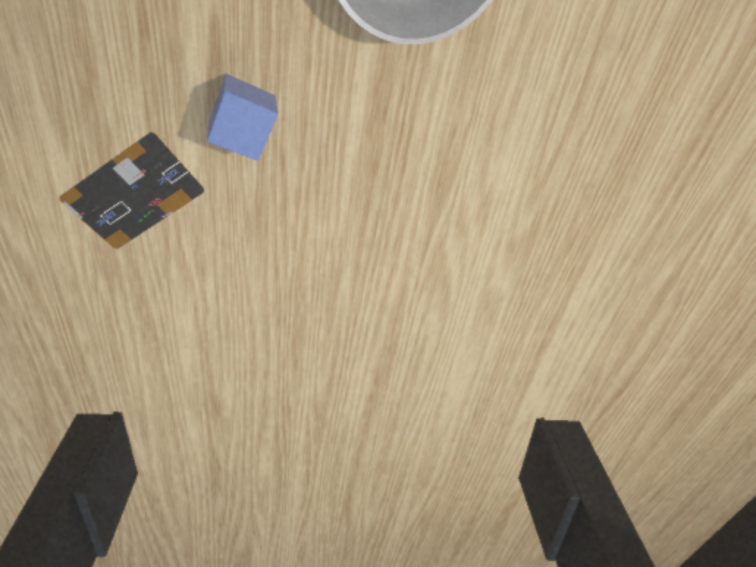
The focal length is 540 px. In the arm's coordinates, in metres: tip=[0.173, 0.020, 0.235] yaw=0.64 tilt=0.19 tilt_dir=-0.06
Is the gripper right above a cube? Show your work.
Cube: at (242, 118)
Where the gripper would land: (264, 27)
Error right in the picture ≈ -0.017 m
Error up in the picture ≈ -0.042 m
Picture right, in the arm's axes = (cos(yaw), sin(yaw)) = (cos(0.64), sin(0.64)) = (0.802, 0.597)
Picture up, in the arm's axes = (-sin(yaw), cos(yaw)) = (-0.597, 0.802)
Move = error right × picture right + error up × picture up = -0.017 × (0.802, 0.597) + (-0.042) × (-0.597, 0.802) = (0.011, -0.044) m
Target = tip + move = (0.173, 0.020) + (0.011, -0.044) = (0.184, -0.024) m
Distance to move = √(0.011² + (-0.044)²) = 0.045 m
Lined up (within 0.02 m)? 0.045 ≥ 0.02, so no
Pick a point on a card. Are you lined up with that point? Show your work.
Card: at (132, 191)
Where the gripper would land: (264, 27)
Error right in the picture ≈ -0.098 m
Error up in the picture ≈ -0.105 m
Picture right, in the arm's axes = (cos(yaw), sin(yaw)) = (cos(0.64), sin(0.64)) = (0.802, 0.597)
Picture up, in the arm's axes = (-sin(yaw), cos(yaw)) = (-0.597, 0.802)
Move = error right × picture right + error up × picture up = -0.098 × (0.802, 0.597) + (-0.105) × (-0.597, 0.802) = (-0.016, -0.143) m
Target = tip + move = (0.173, 0.020) + (-0.016, -0.143) = (0.157, -0.123) m
Distance to move = √((-0.016)² + (-0.143)²) = 0.144 m
Lined up (within 0.02 m)? 0.144 ≥ 0.02, so no
